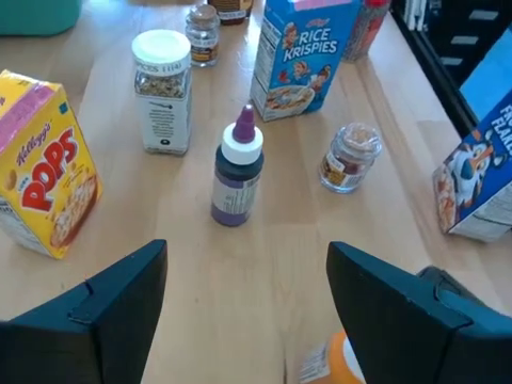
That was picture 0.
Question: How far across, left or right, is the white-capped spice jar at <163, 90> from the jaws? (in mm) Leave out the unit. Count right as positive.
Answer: -52

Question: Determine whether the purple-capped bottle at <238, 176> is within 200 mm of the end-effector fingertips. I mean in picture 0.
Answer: Yes.

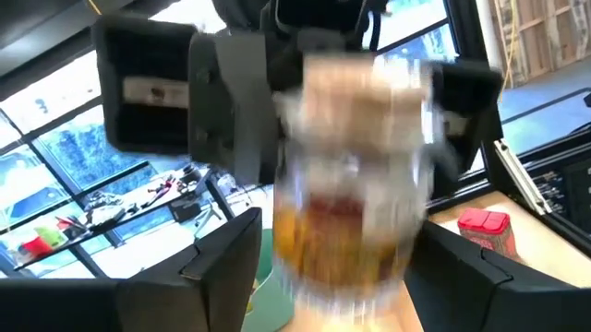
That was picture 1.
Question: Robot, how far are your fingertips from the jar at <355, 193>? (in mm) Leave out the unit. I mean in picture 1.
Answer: 44

